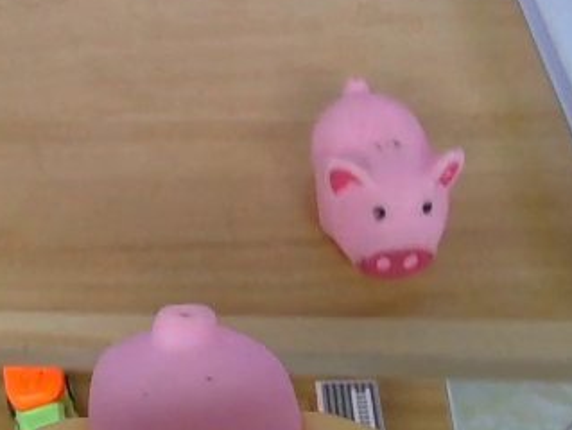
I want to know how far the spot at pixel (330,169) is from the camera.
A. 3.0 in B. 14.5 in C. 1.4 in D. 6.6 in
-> D. 6.6 in
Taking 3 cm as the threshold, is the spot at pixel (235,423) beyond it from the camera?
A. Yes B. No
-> A. Yes
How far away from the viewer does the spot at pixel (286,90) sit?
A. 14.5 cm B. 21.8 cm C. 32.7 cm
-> B. 21.8 cm
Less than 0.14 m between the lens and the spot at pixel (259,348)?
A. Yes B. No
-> A. Yes
